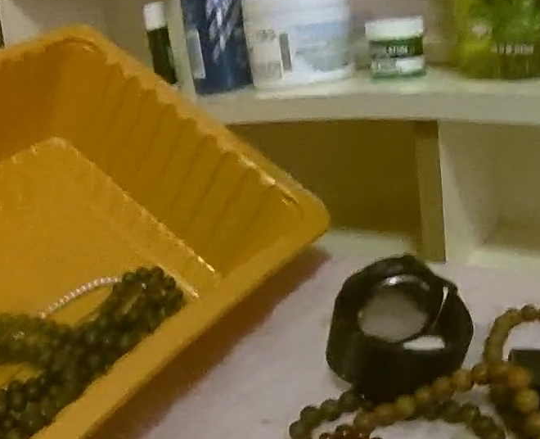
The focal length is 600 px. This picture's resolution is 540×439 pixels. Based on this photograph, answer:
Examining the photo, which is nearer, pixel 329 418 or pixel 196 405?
pixel 329 418

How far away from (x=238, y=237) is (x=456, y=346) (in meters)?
0.161

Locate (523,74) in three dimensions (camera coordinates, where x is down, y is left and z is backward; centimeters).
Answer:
(-7.7, -12.0, -28.1)

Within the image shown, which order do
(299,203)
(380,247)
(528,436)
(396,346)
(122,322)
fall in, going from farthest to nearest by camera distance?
(380,247) > (299,203) > (122,322) > (396,346) > (528,436)

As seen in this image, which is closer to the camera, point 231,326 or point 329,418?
point 329,418

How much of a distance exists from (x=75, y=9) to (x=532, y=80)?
0.384 meters

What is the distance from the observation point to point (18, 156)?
1.189 feet

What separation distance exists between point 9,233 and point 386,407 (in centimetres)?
23.0

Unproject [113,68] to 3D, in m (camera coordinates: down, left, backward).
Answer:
(-0.094, 0.096, -0.358)

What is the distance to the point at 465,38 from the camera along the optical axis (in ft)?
0.949

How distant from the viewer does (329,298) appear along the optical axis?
11.96 inches

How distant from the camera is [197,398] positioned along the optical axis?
24.5 cm

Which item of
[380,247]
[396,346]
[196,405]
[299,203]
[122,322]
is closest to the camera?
[396,346]

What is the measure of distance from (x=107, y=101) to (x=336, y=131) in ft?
0.487

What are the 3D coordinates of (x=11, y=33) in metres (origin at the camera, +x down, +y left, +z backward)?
(-0.159, 0.213, -0.455)

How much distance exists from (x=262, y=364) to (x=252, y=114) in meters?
0.144

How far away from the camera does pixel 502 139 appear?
0.348m

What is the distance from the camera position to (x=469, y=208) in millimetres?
321

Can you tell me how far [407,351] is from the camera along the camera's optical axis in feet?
0.676

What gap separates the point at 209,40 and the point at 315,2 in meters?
0.081

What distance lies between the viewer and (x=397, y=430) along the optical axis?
0.662ft

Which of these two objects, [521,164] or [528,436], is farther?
[521,164]

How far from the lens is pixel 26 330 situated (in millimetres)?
275
